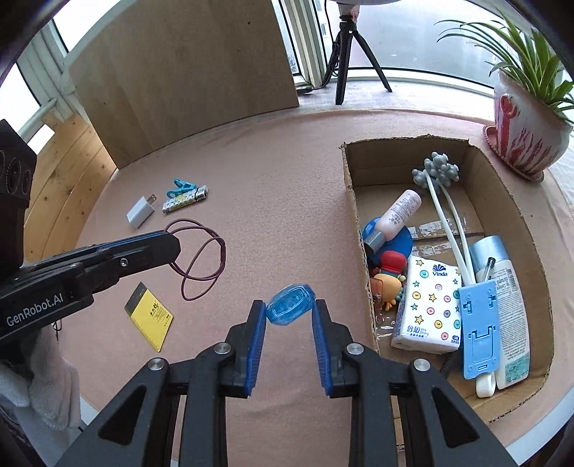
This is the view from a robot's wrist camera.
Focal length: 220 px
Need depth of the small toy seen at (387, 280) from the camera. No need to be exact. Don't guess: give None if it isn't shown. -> Around 165 millimetres
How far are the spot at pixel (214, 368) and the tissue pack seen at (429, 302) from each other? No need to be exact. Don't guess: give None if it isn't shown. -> Around 151 millimetres
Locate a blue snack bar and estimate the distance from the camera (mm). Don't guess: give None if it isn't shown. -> None
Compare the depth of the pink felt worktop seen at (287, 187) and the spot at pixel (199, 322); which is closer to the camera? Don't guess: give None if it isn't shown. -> The spot at pixel (199, 322)
